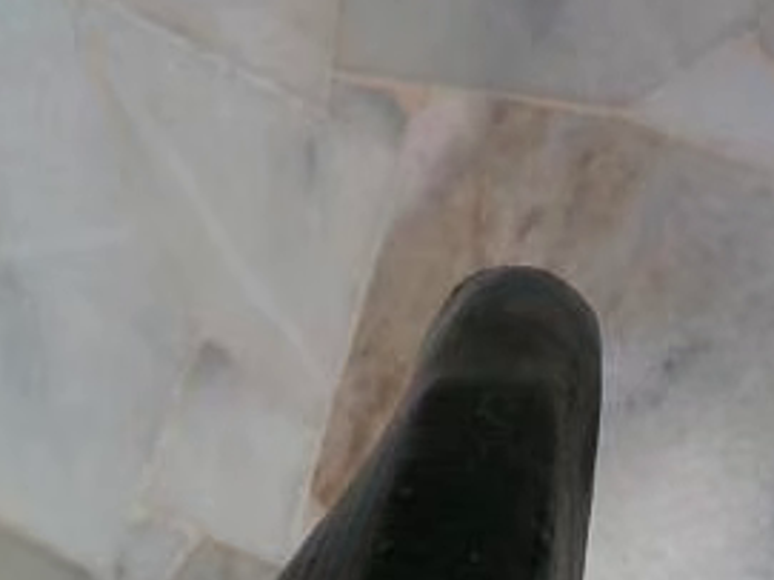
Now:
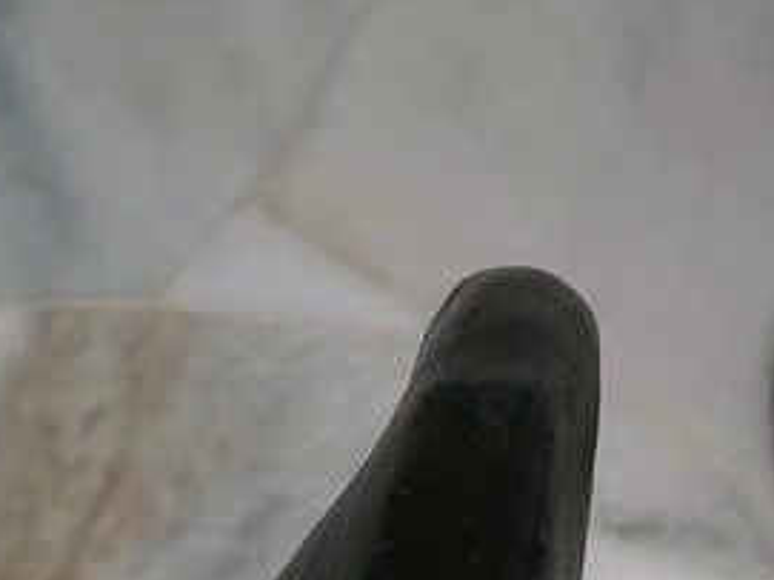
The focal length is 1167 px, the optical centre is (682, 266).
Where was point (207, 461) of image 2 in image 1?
[641, 286]
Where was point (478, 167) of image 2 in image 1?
out of view
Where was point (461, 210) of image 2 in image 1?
out of view
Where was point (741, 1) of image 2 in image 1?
out of view
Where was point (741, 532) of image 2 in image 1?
out of view
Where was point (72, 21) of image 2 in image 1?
out of view
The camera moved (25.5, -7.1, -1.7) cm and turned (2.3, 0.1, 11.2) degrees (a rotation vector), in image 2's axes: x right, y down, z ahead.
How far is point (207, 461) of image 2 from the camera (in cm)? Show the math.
Match in image 1: (641, 286)
Lens distortion: small
With the camera's turn undone = (641, 286) rotated by (-2.3, -0.1, -11.2) degrees = (648, 340)
Shift in x = 648 - 207 = 441 px
Pixels from centre = 648 - 682 = -34 px
Depth = (focal length × move right - pixels from centre × move ahead) / shift = (1167 × 25.5 - (-34) × (-1.7)) / 441 = (29758.5 - 57.8) / 441 = 29700.7 / 441 = 67.3 cm
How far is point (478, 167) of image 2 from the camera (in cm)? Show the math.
Match in image 1: out of view, so can't triangulate
Depth ≈ 64.6 cm
